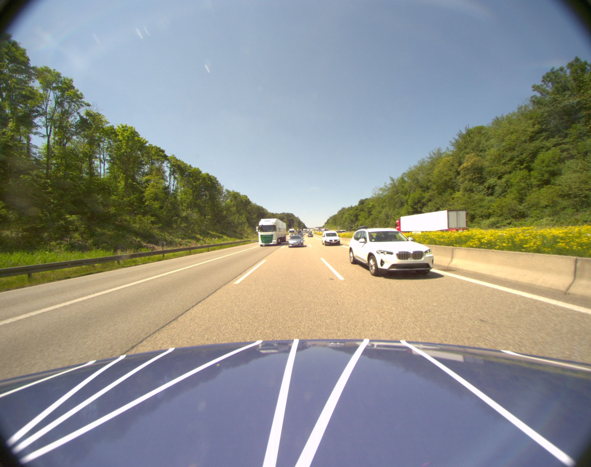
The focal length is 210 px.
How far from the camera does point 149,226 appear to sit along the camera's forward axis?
42.0 metres

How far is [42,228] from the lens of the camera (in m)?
24.9

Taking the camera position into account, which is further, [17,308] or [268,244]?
[268,244]

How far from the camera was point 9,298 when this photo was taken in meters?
6.53

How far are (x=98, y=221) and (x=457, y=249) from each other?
45878 millimetres

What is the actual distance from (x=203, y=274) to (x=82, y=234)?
1106 inches

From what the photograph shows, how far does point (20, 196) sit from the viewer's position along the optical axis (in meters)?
23.9

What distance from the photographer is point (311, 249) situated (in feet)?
66.8

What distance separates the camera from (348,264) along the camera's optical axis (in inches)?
414

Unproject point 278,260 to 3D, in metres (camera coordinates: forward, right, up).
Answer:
(13.29, -1.19, -1.58)

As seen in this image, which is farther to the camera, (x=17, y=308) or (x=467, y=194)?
(x=467, y=194)

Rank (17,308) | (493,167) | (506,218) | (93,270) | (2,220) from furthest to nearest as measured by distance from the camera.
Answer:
(493,167) → (506,218) → (2,220) → (93,270) → (17,308)

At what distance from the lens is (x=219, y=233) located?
246ft

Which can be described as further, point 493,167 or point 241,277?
point 493,167

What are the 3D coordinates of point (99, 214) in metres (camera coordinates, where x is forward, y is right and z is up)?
(36.49, -34.74, 3.83)

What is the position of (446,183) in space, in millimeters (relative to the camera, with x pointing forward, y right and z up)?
(55244, 39901, 13837)

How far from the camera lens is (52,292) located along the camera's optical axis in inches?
282

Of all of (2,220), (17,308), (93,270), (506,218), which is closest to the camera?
(17,308)

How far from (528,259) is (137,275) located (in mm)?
14400

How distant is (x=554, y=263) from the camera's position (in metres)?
4.84

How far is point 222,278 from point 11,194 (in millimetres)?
39364

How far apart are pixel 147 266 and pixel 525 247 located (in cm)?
1724

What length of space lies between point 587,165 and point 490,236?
37703 millimetres
